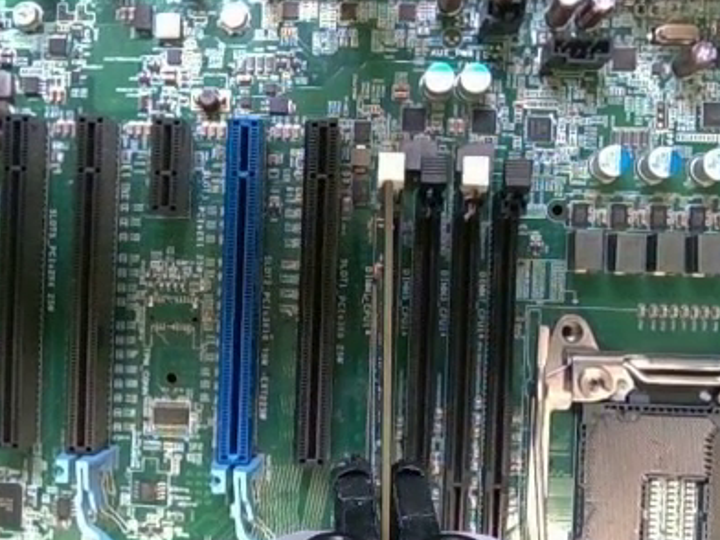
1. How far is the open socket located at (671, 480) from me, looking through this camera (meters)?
Around 0.193 metres.
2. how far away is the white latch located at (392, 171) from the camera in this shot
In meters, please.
Around 0.178 metres.
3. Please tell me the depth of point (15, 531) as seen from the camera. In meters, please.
Around 0.195 metres.
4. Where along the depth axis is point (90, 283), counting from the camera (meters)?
Around 0.189 metres.
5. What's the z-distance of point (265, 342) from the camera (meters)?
Around 0.196 metres.
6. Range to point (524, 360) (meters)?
Around 0.195 metres.
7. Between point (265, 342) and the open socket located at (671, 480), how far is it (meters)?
Around 0.113 metres.
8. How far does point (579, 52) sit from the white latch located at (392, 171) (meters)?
Around 0.060 metres.
